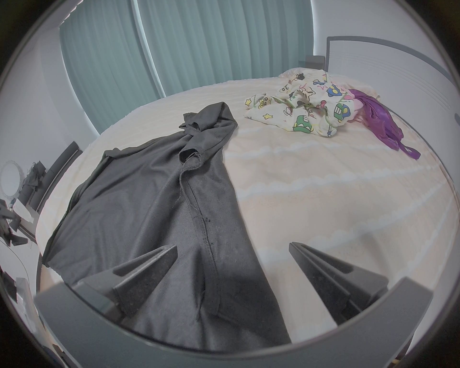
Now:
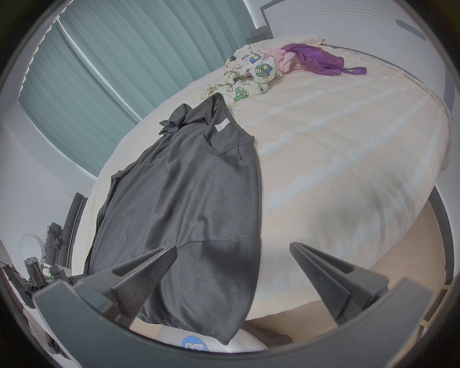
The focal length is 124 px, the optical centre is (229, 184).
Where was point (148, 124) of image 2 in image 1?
[171, 104]
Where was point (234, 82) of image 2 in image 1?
[297, 106]
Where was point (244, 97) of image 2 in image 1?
[306, 131]
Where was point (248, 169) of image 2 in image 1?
hidden
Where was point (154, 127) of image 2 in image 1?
[175, 112]
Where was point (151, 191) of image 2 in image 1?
[145, 216]
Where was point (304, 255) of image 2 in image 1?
on the gripper
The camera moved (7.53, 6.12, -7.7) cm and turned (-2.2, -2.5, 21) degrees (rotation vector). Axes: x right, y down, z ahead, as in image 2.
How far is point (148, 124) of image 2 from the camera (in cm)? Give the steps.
Same point in image 1: (171, 104)
Lens distortion: too large to triangulate
Estimated depth: about 67.5 cm
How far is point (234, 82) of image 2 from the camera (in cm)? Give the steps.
Same point in image 1: (297, 106)
Lens distortion: too large to triangulate
Estimated depth: about 29.7 cm
